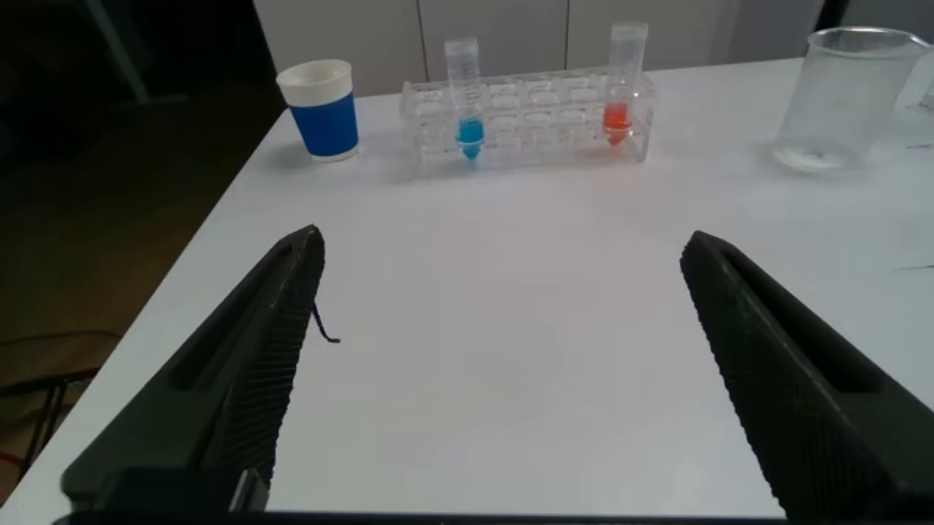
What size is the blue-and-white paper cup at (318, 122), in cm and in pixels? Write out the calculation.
Actual size ≈ 10.7 cm
Edges: (312, 61), (323, 161)
Size in pixels = √((323 - 312)² + (161 - 61)²) = 101 px
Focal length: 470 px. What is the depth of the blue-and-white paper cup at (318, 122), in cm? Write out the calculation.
Depth = focal length · actual size / size in pixels = 470 · 10.7 / 101 = 49.8 cm
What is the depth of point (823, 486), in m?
0.070
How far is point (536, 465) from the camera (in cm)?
24.8
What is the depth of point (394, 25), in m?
1.249
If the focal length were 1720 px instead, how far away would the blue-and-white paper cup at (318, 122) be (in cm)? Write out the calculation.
Depth = focal length · actual size / size in pixels = 1720 · 10.7 / 101 = 182.2 cm
